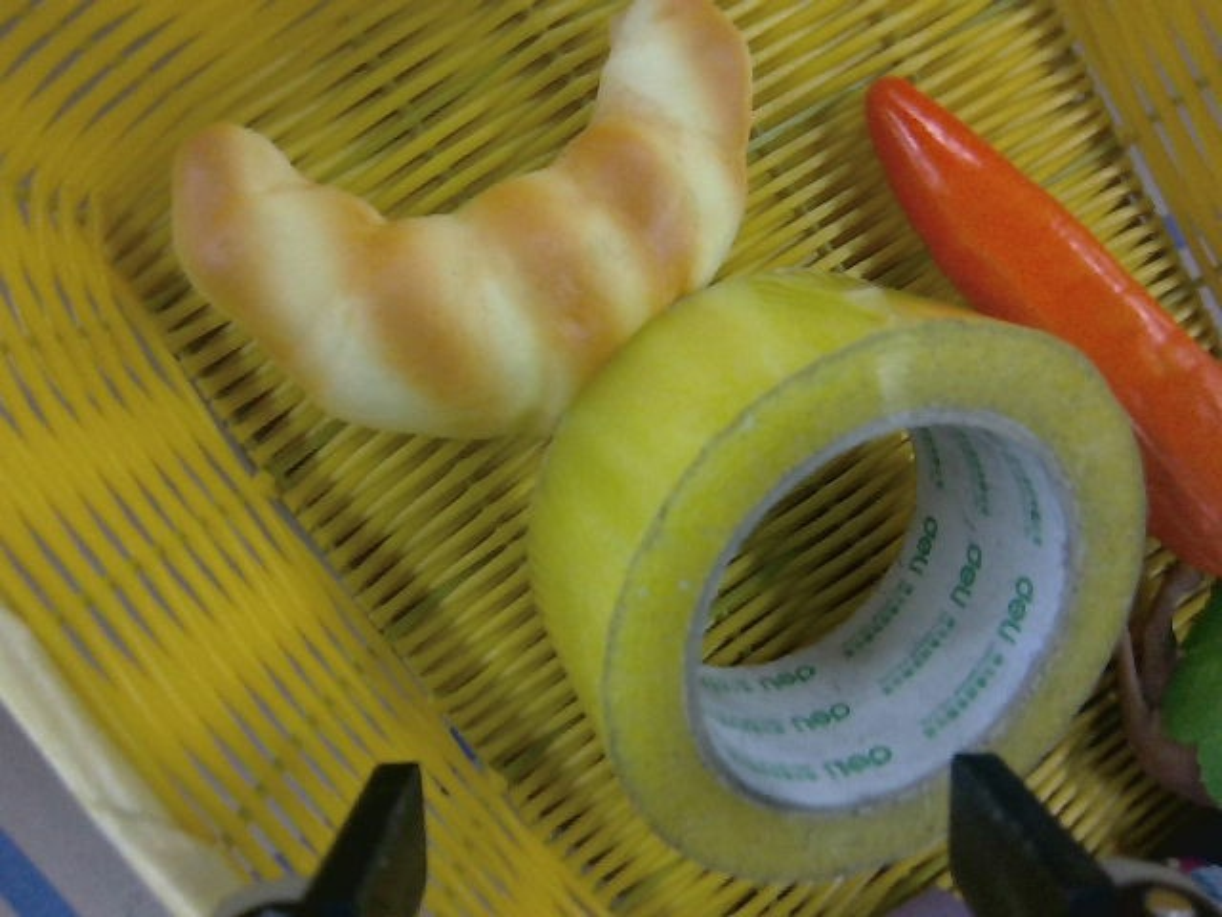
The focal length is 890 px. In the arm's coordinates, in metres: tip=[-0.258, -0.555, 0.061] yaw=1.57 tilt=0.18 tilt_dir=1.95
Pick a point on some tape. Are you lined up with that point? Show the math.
Tape: pixel (841, 575)
Spot straight below the gripper: (680, 780)
Gap right in the picture ≈ 0.055 m
Gap up in the picture ≈ 0.025 m
Picture right, in the arm's axes = (cos(yaw), sin(yaw)) = (cos(1.57), sin(1.57)) = (0.001, 1.000)
Picture up, in the arm's axes = (-sin(yaw), cos(yaw)) = (-1.000, 0.001)
Move = gap right × picture right + gap up × picture up = 0.055 × (0.001, 1.000) + 0.025 × (-1.000, 0.001) = (-0.025, 0.055) m
New position = tip + move = (-0.258, -0.555) + (-0.025, 0.055) = (-0.283, -0.500) m
Distance to move = √((-0.025)² + 0.055²) = 0.060 m
Lined up (within 0.02 m)? 0.060 ≥ 0.02, so no
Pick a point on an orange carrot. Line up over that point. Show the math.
Orange carrot: pixel (1032, 251)
Spot straight below the gripper: (680, 780)
Gap right in the picture ≈ 0.091 m
Gap up in the picture ≈ 0.101 m
Picture right, in the arm's axes = (cos(yaw), sin(yaw)) = (cos(1.57), sin(1.57)) = (0.001, 1.000)
Picture up, in the arm's axes = (-sin(yaw), cos(yaw)) = (-1.000, 0.001)
Move = gap right × picture right + gap up × picture up = 0.091 × (0.001, 1.000) + 0.101 × (-1.000, 0.001) = (-0.101, 0.091) m
New position = tip + move = (-0.258, -0.555) + (-0.101, 0.091) = (-0.359, -0.464) m
Distance to move = √((-0.101)² + 0.091²) = 0.136 m
Lined up before the move (within 0.02 m)? 0.136 ≥ 0.02, so no
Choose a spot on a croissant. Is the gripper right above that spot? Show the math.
Croissant: pixel (461, 287)
Spot straight below the gripper: (680, 780)
Gap right in the picture ≈ -0.036 m
Gap up in the picture ≈ 0.090 m
Picture right, in the arm's axes = (cos(yaw), sin(yaw)) = (cos(1.57), sin(1.57)) = (0.001, 1.000)
Picture up, in the arm's axes = (-sin(yaw), cos(yaw)) = (-1.000, 0.001)
Move = gap right × picture right + gap up × picture up = -0.036 × (0.001, 1.000) + 0.090 × (-1.000, 0.001) = (-0.090, -0.036) m
New position = tip + move = (-0.258, -0.555) + (-0.090, -0.036) = (-0.348, -0.591) m
Distance to move = √((-0.090)² + (-0.036)²) = 0.097 m
Lined up (within 0.02 m)? 0.097 ≥ 0.02, so no
